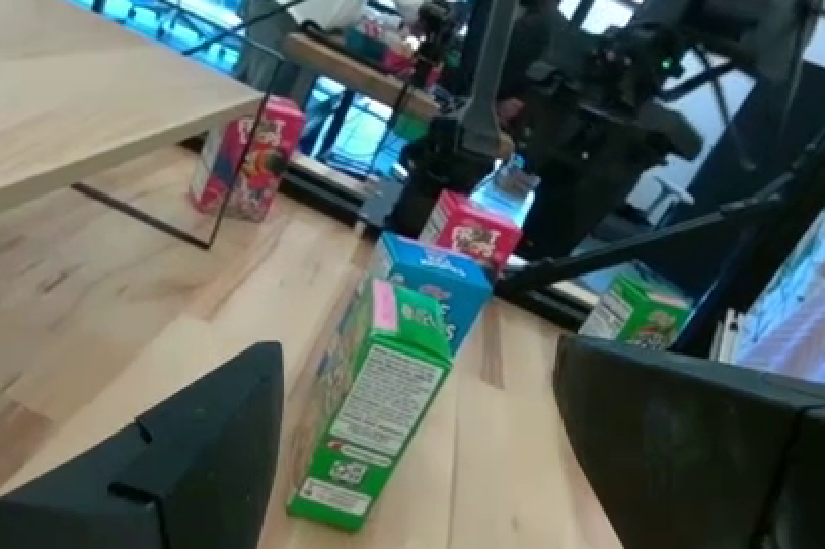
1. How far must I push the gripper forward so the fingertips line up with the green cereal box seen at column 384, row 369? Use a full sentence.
The forward distance from the fingertips along the gripper's pointing direction to the green cereal box seen at column 384, row 369 is 18.2 centimeters.
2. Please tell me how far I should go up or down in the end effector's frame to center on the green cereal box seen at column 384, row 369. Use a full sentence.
The up/down offset of the green cereal box seen at column 384, row 369 from the tool axis, in the gripper's frame, is 10.4 centimeters down.
